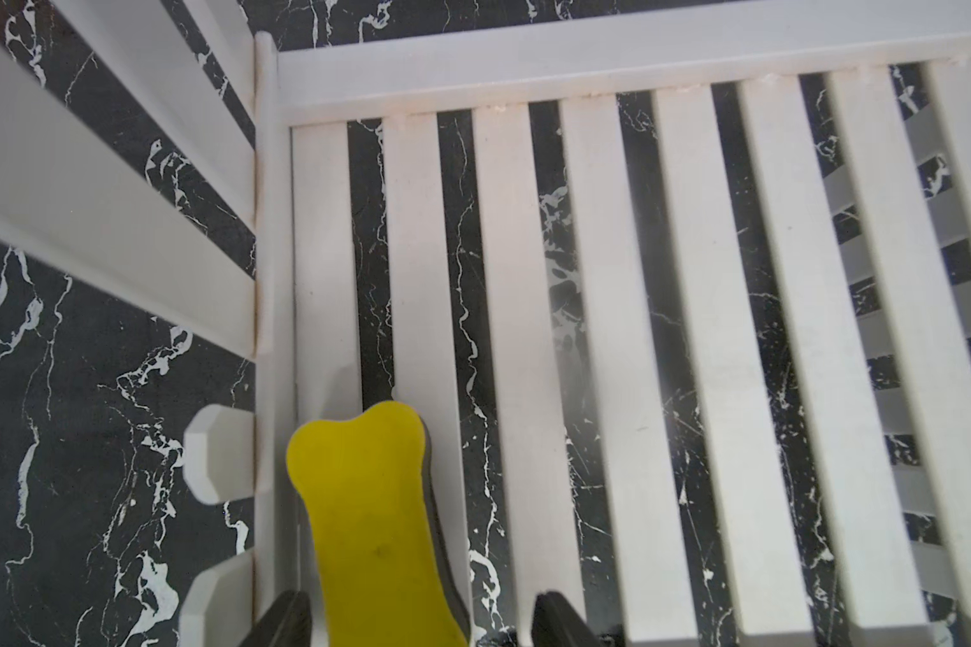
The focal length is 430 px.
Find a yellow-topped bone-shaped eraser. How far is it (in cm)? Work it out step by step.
Location: (358, 463)
Edge pixels: (318, 572), (445, 551)
Size in the image = sqrt((445 - 318)^2 + (572 - 551)^2) = 129 px
True size ≈ 3.2 cm
Distance = focal length * true size / size in the image = 430 * 3.2 / 129 = 10.7 cm
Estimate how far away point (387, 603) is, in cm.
10.6
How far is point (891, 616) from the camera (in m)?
0.115
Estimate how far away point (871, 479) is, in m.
0.121
